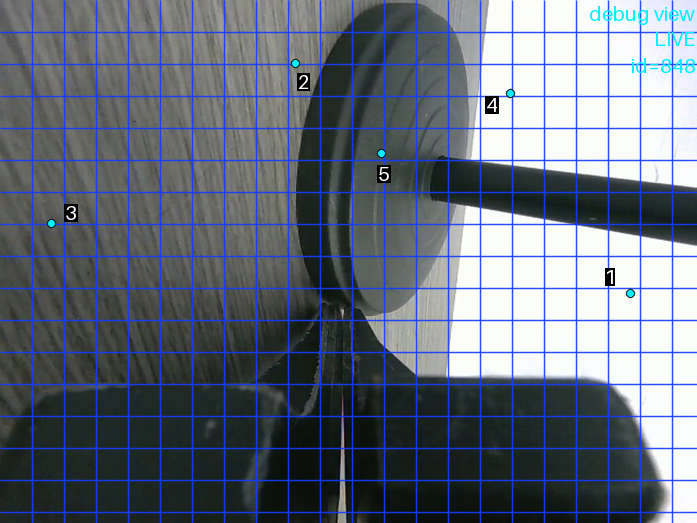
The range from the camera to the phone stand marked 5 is 13 centimeters.
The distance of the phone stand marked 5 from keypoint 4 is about 21 centimeters.
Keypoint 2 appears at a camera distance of 11 centimeters.
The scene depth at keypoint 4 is 29 centimeters.
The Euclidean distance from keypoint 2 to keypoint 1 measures 31 centimeters.
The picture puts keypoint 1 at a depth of 31 centimeters.
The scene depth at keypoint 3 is 7 centimeters.
